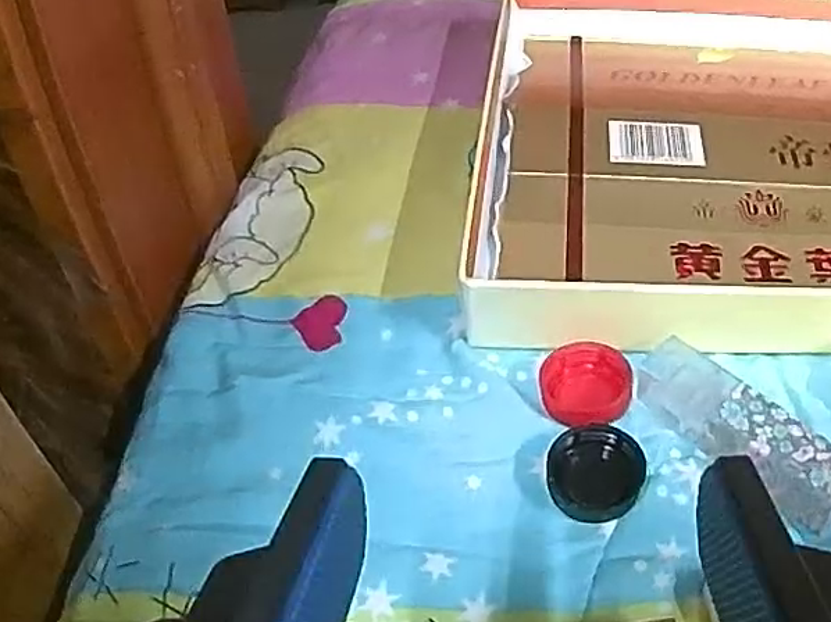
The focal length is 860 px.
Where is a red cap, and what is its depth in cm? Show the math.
Position in the image: (587, 379)
Endpoints: (538, 384), (632, 384)
Size in pixels = 632 − 538 = 94 px
Actual size ≈ 3.1 cm
Depth = focal length × actual size / size in pixels = 860 × 3.1 / 94 = 28.4 cm
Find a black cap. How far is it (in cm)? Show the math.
Position in the image: (595, 467)
Endpoints: (546, 474), (646, 474)
Size in pixels = 646 − 546 = 100 px
Actual size ≈ 3.0 cm
Depth = focal length × actual size / size in pixels = 860 × 3.0 / 100 = 25.8 cm
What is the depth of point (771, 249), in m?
0.335
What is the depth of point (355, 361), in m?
0.293
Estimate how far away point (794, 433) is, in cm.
25.0
